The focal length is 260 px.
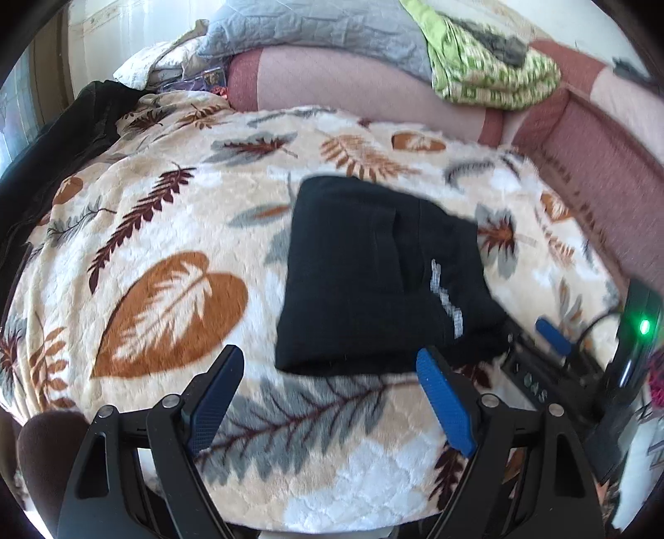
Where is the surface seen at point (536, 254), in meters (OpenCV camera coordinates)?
(0.292, -0.035, 0.274)

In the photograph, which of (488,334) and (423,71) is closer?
(488,334)

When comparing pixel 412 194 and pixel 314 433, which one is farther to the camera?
pixel 412 194

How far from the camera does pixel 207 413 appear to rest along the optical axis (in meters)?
0.072

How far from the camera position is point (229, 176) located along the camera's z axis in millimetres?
301

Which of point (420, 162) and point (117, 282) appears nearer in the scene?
point (117, 282)

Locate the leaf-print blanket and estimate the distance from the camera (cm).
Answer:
(165,257), 21.3 cm

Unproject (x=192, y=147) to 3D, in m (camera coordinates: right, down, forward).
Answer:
(-0.239, -0.226, 0.352)

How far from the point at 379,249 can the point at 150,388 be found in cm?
20.1

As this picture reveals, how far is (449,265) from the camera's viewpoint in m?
0.194

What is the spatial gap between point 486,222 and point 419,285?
233 millimetres

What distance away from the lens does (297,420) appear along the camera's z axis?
150 mm

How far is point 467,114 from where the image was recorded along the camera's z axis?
1.686 feet

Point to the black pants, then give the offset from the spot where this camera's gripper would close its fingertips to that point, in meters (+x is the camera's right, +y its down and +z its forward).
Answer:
[373, 277], offset (0.028, -0.035, 0.033)

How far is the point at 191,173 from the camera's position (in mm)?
301

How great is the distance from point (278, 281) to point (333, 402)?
109 mm

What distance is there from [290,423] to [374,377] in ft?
0.221

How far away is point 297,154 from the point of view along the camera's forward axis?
0.356 metres

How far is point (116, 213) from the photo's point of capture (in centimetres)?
23.8
